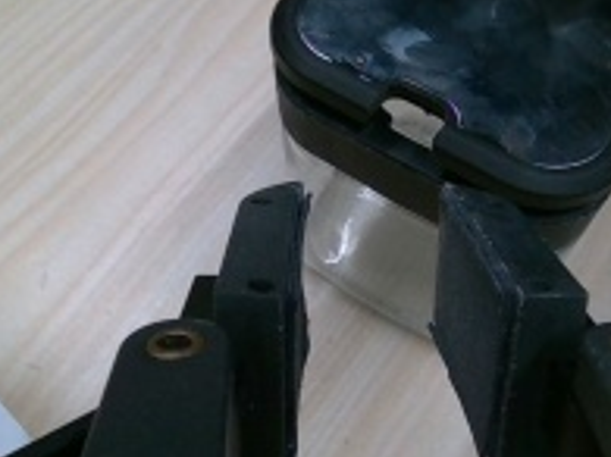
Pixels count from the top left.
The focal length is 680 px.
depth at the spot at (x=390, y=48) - 13 centimeters.
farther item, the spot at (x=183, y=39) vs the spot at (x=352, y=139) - The spot at (x=183, y=39).
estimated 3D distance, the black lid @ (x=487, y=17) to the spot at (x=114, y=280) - 13 centimeters.
